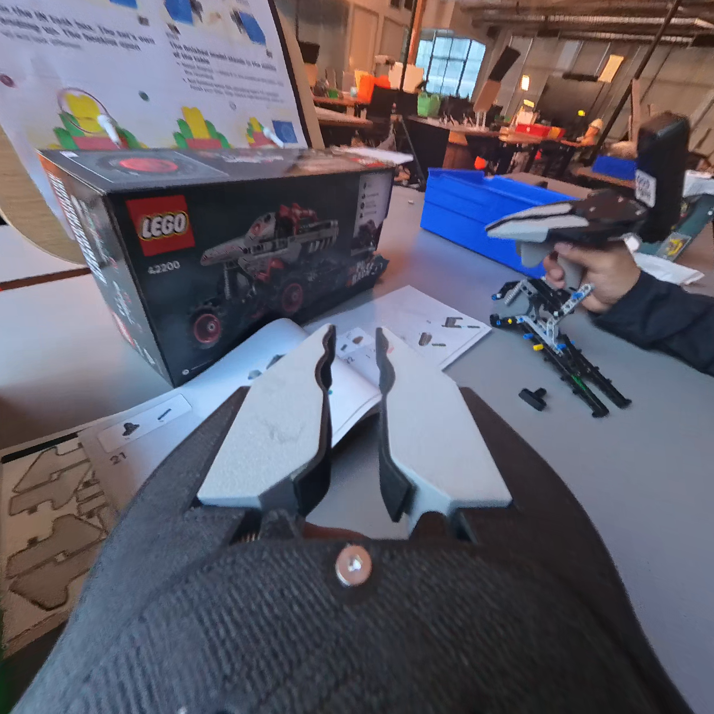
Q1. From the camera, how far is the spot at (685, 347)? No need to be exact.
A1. From where the picture was taken, the spot at (685, 347) is about 35 cm away.

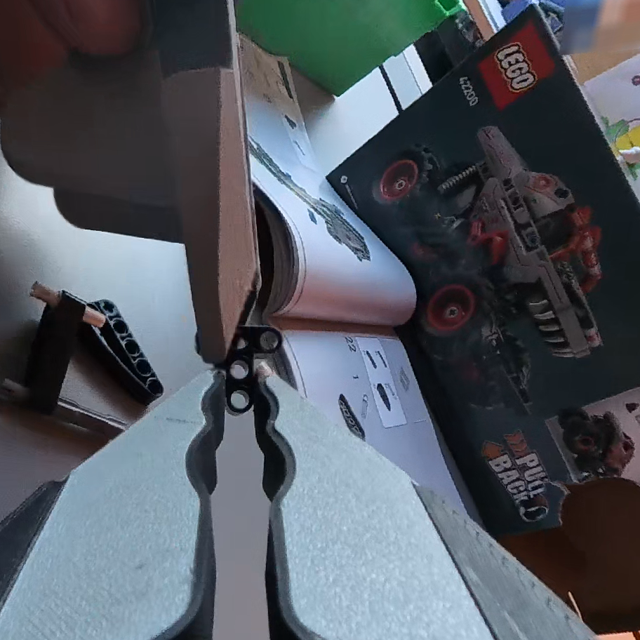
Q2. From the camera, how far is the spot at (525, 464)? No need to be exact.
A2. From where the picture was taken, the spot at (525, 464) is about 34 cm away.

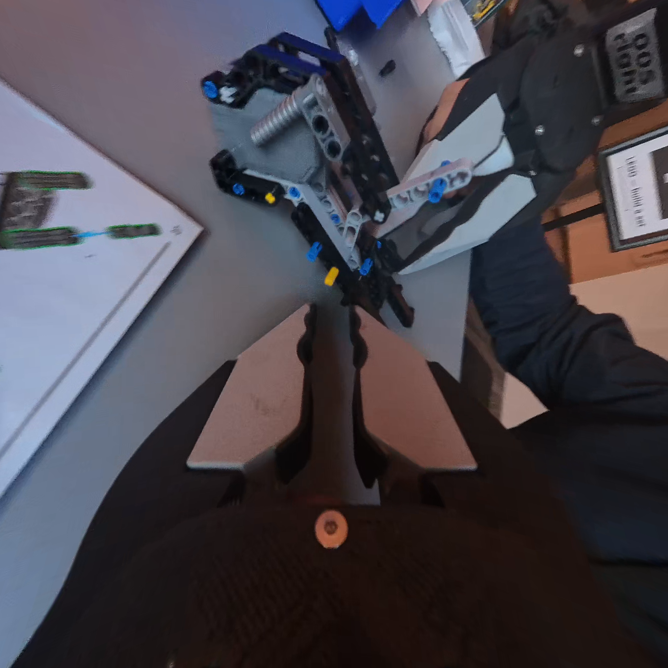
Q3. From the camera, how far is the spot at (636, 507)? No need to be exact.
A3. From where the picture was taken, the spot at (636, 507) is about 25 cm away.

